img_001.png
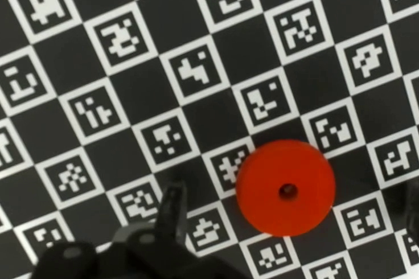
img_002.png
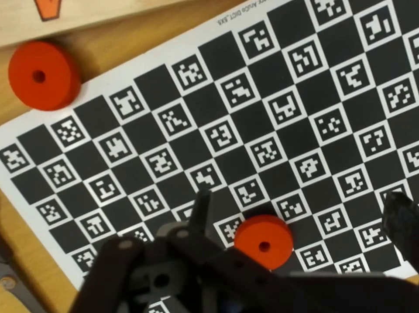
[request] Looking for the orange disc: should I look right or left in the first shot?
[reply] right
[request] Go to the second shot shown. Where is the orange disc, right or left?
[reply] left
